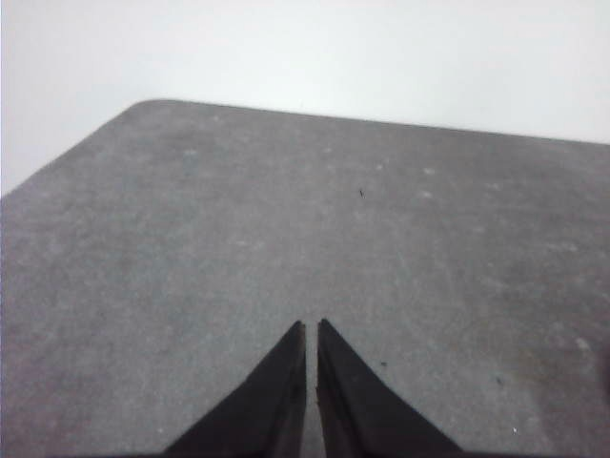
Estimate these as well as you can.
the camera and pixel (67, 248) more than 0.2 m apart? yes
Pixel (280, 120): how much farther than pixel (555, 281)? 0.308 m
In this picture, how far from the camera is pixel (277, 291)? 0.328 m
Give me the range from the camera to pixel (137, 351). 0.268 m
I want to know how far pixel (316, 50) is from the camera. 0.668 m
